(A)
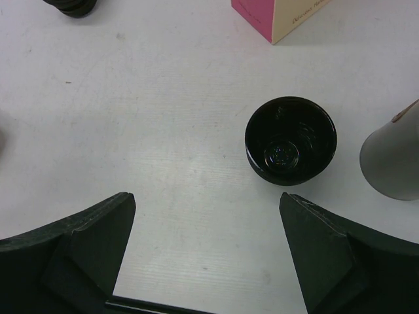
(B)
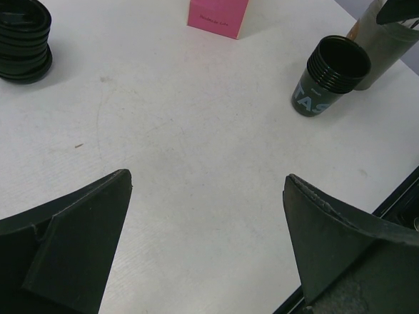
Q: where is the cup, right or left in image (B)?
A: right
